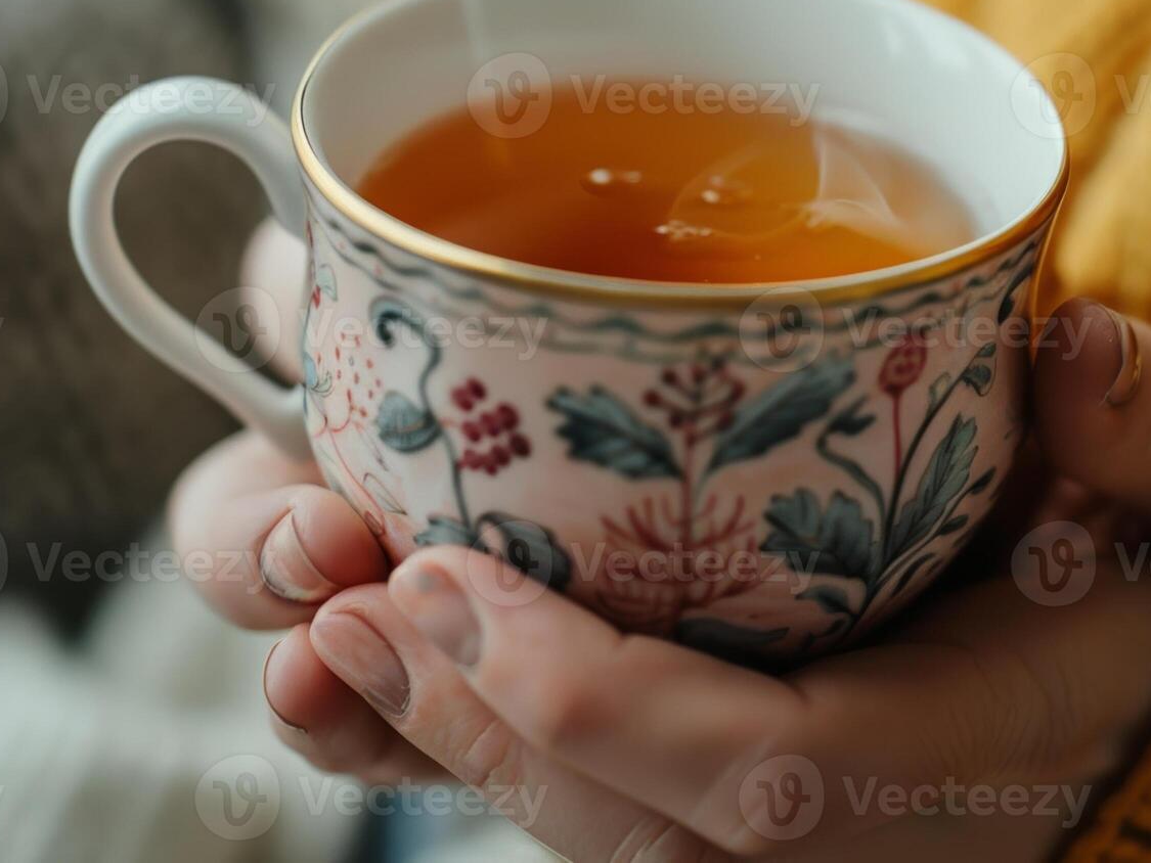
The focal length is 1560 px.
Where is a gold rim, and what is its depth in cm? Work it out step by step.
Position in the image: (645, 285)
Endpoints: (317, 189), (1036, 280)
Span in the image = √((1036 − 317)² + (280 − 189)²) = 725 px
True span ≈ 8.0 cm
Depth = focal length × true span / span in the image = 1560 × 8.0 / 725 = 17.2 cm
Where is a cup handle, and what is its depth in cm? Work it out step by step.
Position in the image: (131, 289)
Endpoints: (156, 85), (284, 450)
Span in the image = √((284 − 156)² + (450 − 85)²) = 387 px
True span ≈ 5.1 cm
Depth = focal length × true span / span in the image = 1560 × 5.1 / 387 = 20.6 cm
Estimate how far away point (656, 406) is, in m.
0.173
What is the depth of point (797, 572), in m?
0.189
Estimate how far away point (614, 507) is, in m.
0.180
